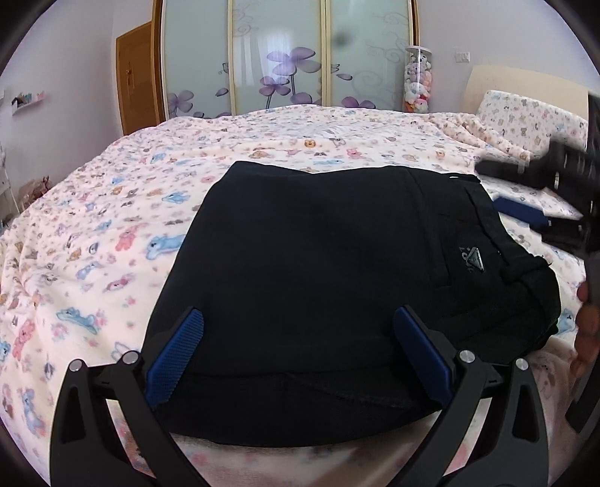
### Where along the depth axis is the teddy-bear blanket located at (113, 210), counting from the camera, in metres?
0.291

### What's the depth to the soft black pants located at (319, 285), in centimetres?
13.2

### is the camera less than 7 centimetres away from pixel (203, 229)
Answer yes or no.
No

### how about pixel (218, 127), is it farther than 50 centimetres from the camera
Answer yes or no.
Yes

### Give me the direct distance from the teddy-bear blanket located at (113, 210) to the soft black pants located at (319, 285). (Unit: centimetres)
37.0

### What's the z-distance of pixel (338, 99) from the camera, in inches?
70.3

